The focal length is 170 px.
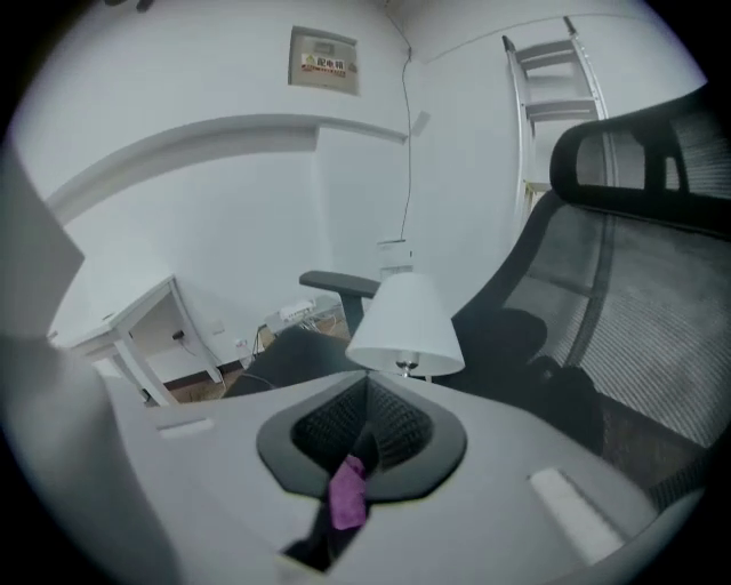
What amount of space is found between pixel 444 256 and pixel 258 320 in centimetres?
130.5

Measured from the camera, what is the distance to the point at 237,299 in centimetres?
88.3

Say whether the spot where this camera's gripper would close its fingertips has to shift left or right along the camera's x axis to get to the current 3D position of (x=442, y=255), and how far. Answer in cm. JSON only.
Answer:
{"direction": "right", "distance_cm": 52.0}

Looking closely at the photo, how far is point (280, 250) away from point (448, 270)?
109.8 cm

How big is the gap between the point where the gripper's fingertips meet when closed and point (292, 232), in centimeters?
103.7

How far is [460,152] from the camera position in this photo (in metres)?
0.790

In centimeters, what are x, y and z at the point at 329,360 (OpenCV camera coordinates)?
(-10.0, 18.6, 41.5)

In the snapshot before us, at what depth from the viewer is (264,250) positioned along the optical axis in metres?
0.901

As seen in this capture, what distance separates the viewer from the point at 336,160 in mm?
904

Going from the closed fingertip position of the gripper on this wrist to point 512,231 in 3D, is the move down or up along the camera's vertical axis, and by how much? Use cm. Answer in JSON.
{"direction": "up", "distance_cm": 34.9}

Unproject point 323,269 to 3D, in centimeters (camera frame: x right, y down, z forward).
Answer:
(-30.1, -12.7, 113.3)

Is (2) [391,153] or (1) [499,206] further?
(2) [391,153]

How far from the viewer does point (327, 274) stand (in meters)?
0.465

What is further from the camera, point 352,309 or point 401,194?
point 401,194

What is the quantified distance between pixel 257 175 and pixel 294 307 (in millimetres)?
779

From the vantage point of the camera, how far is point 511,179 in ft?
2.090

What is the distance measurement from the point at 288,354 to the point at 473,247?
108.2 centimetres

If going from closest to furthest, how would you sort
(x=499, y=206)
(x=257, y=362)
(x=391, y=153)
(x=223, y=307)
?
(x=257, y=362), (x=499, y=206), (x=223, y=307), (x=391, y=153)

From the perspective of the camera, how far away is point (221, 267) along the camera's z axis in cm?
79.0

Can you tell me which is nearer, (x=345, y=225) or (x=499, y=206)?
(x=499, y=206)

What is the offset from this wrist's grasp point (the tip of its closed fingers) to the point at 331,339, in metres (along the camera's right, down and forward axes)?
(-0.100, 0.098, 0.376)

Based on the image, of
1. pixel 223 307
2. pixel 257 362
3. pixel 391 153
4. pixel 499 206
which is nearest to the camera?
pixel 257 362

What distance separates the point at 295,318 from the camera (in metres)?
0.883

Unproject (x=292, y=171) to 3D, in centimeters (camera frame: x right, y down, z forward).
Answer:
(-43.9, -67.5, 84.2)

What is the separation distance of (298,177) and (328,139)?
0.967 ft

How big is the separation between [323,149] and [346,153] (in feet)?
0.480

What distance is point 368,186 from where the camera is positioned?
1.044m
